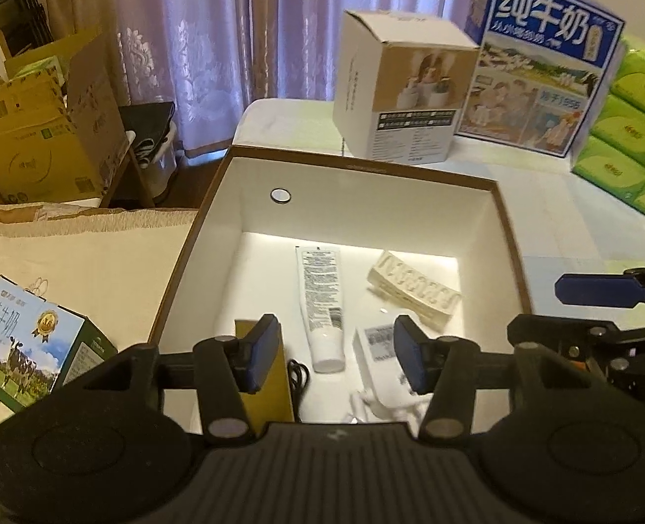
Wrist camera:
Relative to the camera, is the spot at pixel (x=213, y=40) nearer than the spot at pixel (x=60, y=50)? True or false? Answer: false
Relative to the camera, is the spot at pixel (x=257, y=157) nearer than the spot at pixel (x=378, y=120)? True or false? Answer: true
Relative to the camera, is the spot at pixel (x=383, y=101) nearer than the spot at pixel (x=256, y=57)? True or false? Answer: true
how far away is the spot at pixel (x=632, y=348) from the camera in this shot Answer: 10.0 centimeters
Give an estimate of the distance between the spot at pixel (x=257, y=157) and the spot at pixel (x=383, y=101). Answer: 17.4 centimeters
